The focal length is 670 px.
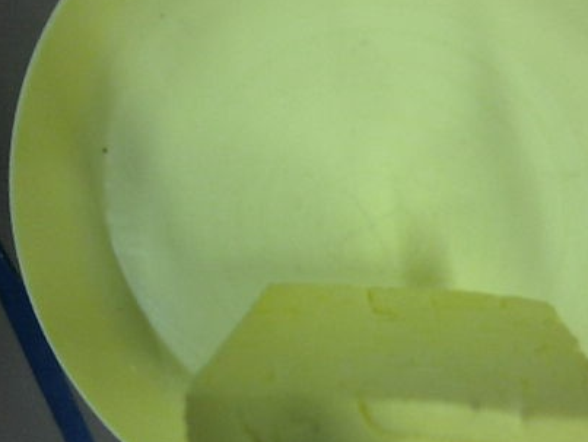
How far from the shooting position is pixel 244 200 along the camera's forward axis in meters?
0.19

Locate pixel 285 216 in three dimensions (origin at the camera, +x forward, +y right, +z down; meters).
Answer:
(0.192, -0.002, -0.001)

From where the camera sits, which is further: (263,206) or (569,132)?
(263,206)

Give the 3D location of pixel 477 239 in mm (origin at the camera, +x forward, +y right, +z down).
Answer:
(183, 51, 5)

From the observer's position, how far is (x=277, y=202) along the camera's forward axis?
0.19 metres

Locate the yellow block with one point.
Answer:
[407, 429]

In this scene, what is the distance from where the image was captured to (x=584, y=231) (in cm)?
17.6

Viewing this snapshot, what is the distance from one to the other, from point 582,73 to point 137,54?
117 millimetres

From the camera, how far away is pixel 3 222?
0.706 ft

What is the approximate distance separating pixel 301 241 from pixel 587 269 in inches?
3.12

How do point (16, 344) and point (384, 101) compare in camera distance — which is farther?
point (16, 344)

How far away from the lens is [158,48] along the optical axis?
0.18 metres

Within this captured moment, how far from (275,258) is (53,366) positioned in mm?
88

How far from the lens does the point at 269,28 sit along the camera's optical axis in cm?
17.7

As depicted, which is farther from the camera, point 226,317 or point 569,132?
point 226,317

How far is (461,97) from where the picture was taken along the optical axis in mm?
173

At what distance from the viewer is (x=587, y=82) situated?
165 millimetres

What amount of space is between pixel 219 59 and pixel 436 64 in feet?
0.19

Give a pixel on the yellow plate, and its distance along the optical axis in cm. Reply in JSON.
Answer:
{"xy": [394, 132], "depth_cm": 17.9}
